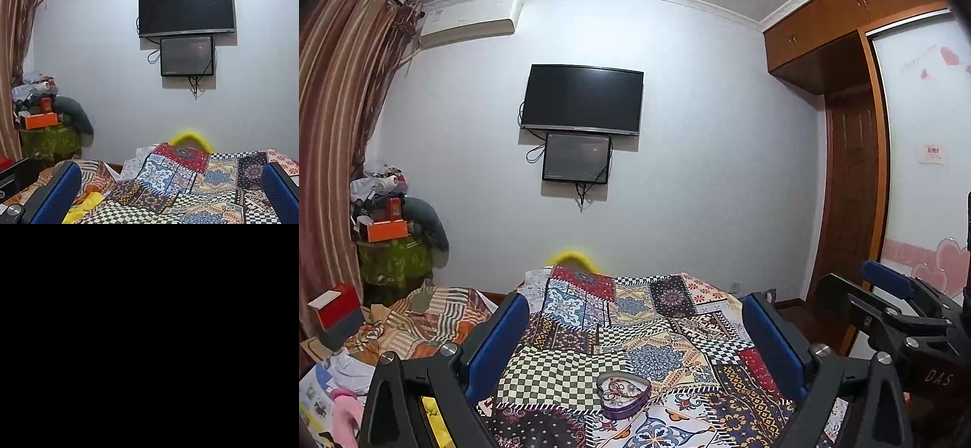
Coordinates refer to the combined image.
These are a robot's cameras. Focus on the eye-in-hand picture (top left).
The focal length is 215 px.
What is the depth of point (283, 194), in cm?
9.2
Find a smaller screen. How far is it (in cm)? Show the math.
Pixel: (187, 56)
Edge pixels: (160, 56), (212, 55)
Span in pixels = √((212 - 160)² + (56 - 55)²) = 52 px
Actual span ≈ 38.7 cm
Distance = focal length · actual span / span in pixels = 215 · 38.7 / 52 = 160.0 cm
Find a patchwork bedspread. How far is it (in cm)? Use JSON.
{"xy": [200, 208], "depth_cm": 56.7}
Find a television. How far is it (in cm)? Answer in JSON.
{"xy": [186, 7], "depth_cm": 148.7}
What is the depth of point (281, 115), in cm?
147.7
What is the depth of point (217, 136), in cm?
163.7
